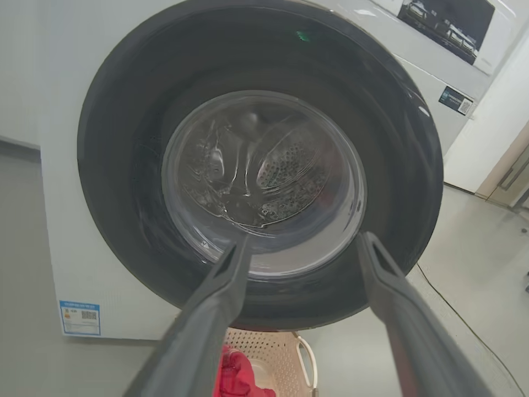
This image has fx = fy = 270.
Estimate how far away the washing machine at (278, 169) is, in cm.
33.4
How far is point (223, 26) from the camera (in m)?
0.269
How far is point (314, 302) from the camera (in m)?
0.431
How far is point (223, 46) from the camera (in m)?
0.285
